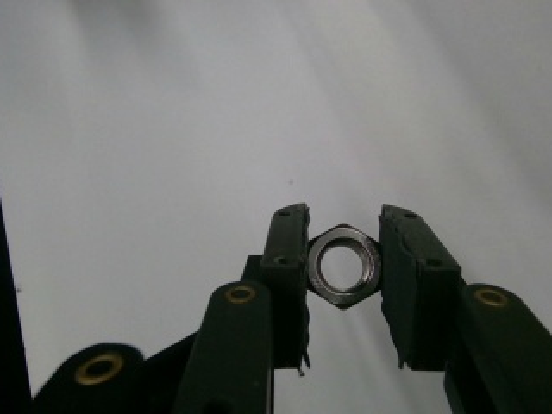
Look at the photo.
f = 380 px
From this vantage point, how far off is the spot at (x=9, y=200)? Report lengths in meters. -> ~0.190 m
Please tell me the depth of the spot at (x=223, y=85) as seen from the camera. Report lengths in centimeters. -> ~19.1 cm
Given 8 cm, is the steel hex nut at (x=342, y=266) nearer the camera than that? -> no
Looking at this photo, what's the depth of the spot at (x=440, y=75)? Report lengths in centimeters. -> ~17.2 cm
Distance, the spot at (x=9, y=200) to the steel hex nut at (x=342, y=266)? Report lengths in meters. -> ~0.162 m
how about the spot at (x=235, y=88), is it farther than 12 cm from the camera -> yes
